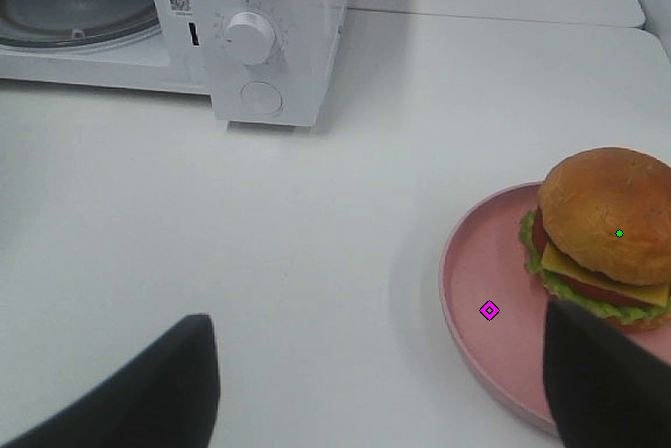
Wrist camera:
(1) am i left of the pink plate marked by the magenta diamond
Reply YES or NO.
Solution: YES.
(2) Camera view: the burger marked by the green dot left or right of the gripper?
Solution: Right.
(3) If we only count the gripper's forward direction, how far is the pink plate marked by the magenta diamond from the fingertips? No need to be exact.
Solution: 26 cm.
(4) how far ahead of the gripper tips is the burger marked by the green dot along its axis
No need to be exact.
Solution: 23 cm.
